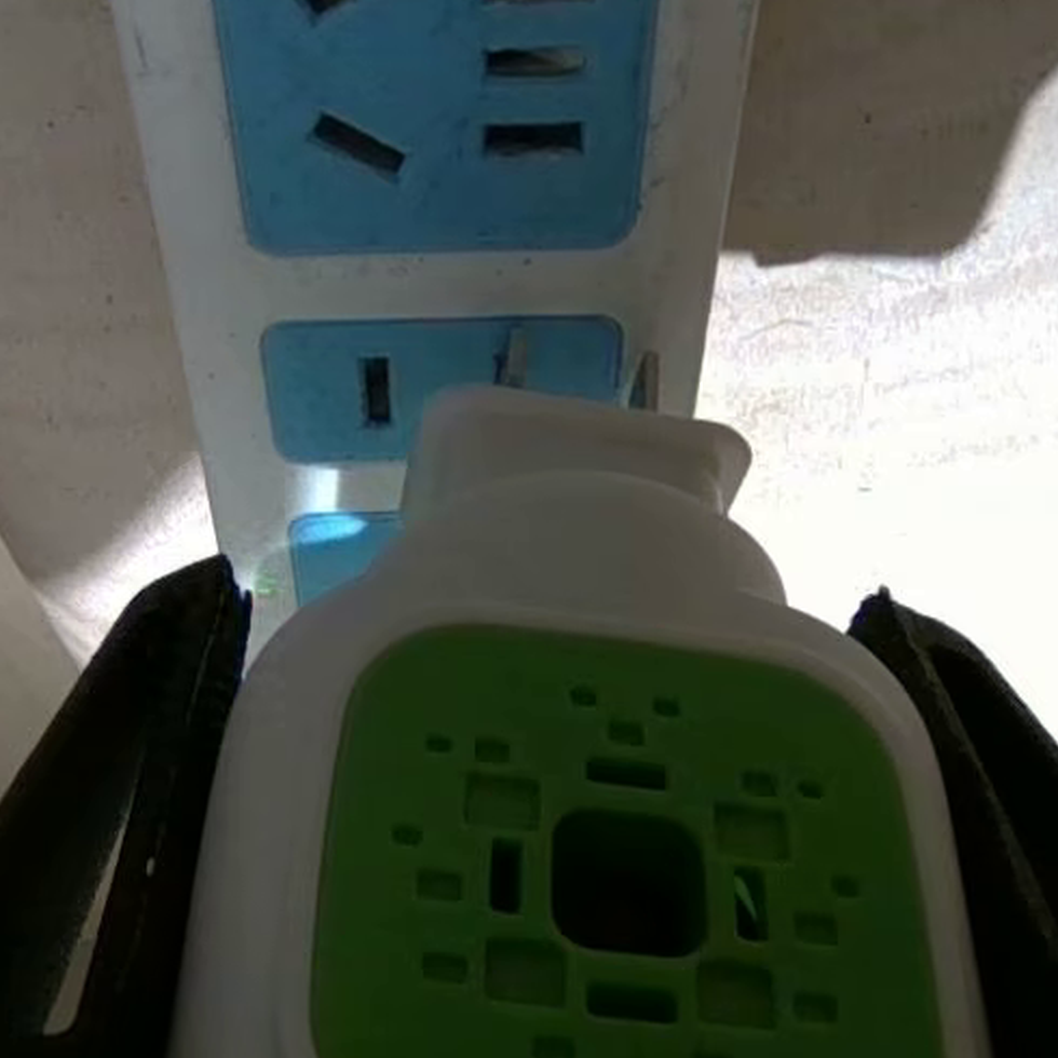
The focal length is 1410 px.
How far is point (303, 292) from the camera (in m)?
0.138
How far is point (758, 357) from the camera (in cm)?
18.1
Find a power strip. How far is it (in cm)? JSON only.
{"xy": [445, 115], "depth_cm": 12.5}
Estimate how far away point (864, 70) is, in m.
0.151
